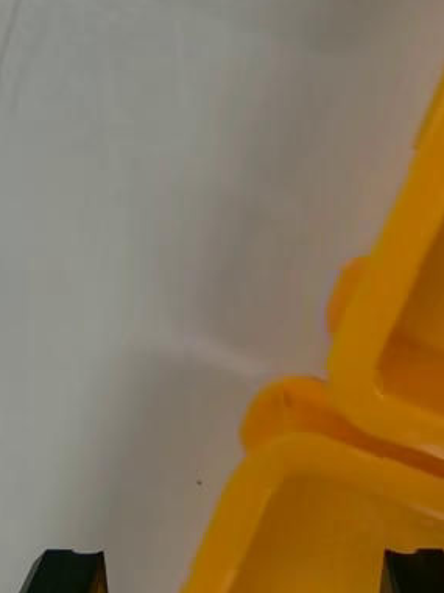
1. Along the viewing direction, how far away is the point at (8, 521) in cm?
30.4 centimetres
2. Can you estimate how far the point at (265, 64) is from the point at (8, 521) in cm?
24.3 centimetres
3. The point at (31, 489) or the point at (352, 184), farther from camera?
the point at (31, 489)
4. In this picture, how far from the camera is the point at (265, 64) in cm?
24.3 centimetres
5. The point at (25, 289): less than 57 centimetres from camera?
yes
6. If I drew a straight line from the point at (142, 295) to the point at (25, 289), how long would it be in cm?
5.2 centimetres
